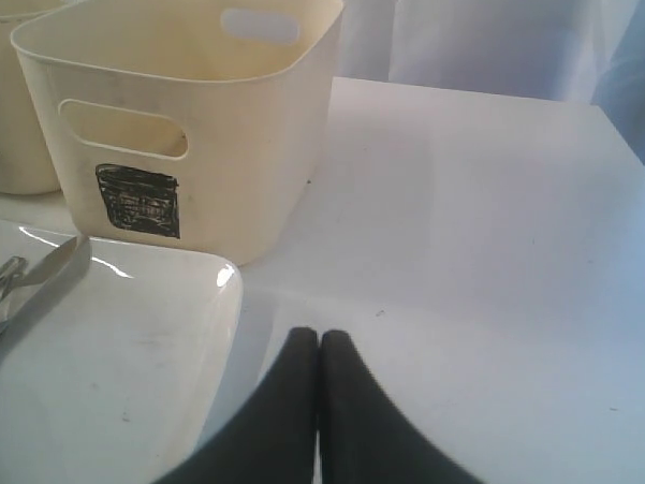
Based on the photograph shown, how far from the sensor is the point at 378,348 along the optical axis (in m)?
0.34

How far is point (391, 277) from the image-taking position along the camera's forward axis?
39.2cm

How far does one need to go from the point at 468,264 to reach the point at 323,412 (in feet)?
1.09

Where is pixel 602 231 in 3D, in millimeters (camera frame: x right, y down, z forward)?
(236, -9, 452)

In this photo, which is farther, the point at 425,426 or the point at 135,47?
the point at 135,47

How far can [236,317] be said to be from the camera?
322mm

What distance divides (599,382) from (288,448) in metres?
0.31

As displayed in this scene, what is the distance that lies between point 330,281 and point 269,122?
129 millimetres

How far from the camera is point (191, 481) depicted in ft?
0.20

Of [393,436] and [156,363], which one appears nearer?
[393,436]

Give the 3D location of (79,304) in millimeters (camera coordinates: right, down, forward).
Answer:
(-156, 40, 343)

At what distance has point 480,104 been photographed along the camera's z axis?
0.67m

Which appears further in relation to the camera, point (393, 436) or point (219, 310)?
point (219, 310)

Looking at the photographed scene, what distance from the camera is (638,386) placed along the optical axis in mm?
324

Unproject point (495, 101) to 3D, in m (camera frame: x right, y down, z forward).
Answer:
(0.221, -0.180, 0.677)

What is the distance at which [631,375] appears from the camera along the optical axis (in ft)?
1.08

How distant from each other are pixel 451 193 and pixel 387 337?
0.20 metres

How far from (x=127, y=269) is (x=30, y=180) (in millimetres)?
141

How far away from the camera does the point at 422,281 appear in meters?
0.39

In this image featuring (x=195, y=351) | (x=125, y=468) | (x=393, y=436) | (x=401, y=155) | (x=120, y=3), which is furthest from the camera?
(x=401, y=155)

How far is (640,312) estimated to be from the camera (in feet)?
1.23

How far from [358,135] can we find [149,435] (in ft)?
1.30

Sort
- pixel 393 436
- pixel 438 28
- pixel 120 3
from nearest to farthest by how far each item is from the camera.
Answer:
pixel 393 436 < pixel 120 3 < pixel 438 28
